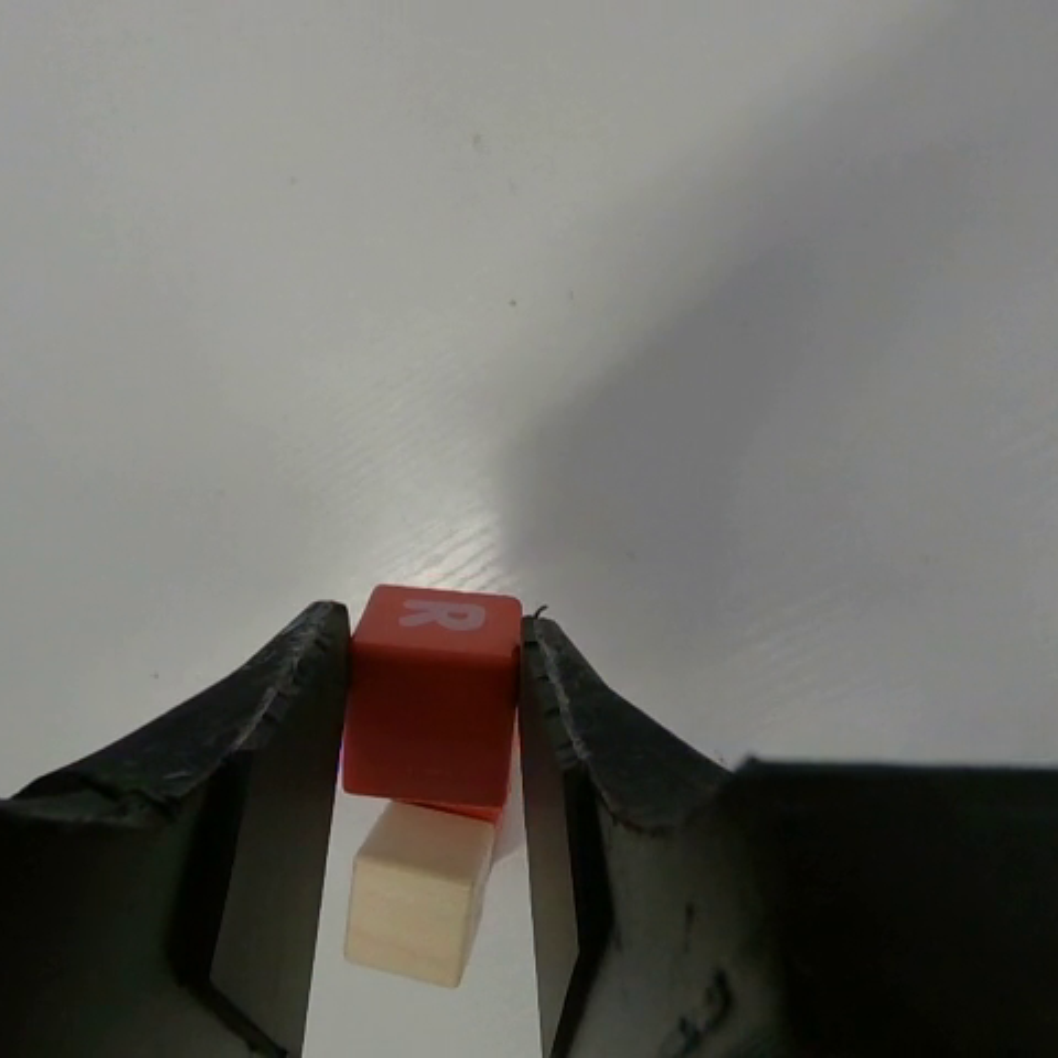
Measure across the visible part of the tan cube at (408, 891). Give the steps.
Actual size: about 3.0 cm
Endpoints: (353, 880), (480, 907)
Apparent size = sqrt((480 - 353)^2 + (907 - 880)^2) = 130 px
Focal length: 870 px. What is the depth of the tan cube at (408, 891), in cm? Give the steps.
Distance = focal length * actual size / apparent size = 870 * 3.0 / 130 = 20.1 cm
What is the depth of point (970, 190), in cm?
20.6
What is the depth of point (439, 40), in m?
0.226
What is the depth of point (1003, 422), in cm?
21.2
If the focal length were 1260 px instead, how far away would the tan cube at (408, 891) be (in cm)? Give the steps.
Distance = focal length * actual size / apparent size = 1260 * 3.0 / 130 = 29.1 cm
